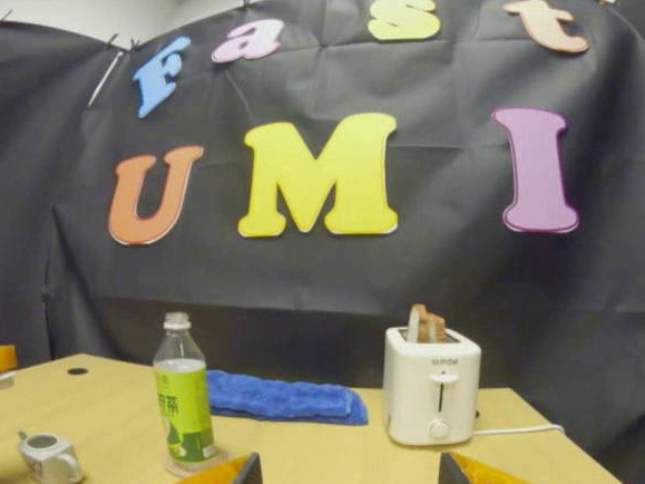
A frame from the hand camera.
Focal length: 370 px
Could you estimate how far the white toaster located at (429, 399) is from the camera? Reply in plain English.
Maybe 16.1 in.

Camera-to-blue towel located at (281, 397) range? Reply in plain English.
I'd estimate 22.8 in.

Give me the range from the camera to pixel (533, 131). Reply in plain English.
I'd estimate 24.1 in.

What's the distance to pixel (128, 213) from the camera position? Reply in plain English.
Somewhere near 39.1 in.

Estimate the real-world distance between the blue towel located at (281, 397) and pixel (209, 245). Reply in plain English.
Somewhere around 18.1 in.

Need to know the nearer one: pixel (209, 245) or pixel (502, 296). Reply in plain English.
Going with pixel (502, 296).

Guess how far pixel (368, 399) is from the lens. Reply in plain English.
Somewhere near 24.5 in.

